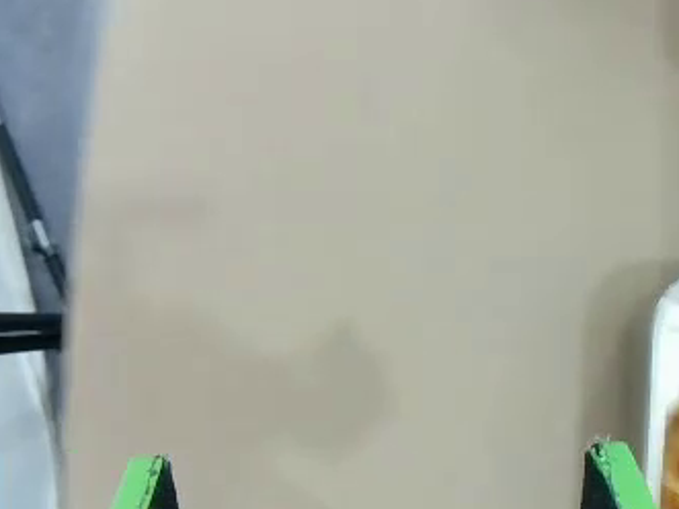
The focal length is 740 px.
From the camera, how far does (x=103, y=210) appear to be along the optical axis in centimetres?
34.2

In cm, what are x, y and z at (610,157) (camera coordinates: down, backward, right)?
(-4.8, -33.9, 12.9)

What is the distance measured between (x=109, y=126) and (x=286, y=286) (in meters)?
0.115

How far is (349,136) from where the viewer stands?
1.121ft

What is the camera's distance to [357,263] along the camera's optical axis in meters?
0.339

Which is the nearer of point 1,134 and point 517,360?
point 517,360

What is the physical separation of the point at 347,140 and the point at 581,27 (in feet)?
0.425

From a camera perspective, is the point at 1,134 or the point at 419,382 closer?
the point at 419,382

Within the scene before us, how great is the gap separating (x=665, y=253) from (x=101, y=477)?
29.3 centimetres

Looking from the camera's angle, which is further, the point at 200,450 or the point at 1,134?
the point at 1,134

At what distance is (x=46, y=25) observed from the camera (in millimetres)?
1278

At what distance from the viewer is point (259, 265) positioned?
33.9 cm

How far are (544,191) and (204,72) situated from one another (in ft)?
0.560

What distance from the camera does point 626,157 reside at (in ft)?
1.112

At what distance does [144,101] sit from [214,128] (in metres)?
0.038

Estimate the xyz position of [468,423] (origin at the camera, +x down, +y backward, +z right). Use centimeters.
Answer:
(7.8, -33.4, 5.9)

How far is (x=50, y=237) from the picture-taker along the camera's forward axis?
1225mm

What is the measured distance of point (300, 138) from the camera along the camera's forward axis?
34.2 centimetres

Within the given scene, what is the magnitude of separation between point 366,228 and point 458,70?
87mm

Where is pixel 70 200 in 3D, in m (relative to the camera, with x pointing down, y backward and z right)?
(-0.096, -1.252, -0.473)

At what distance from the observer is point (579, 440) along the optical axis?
0.332 metres
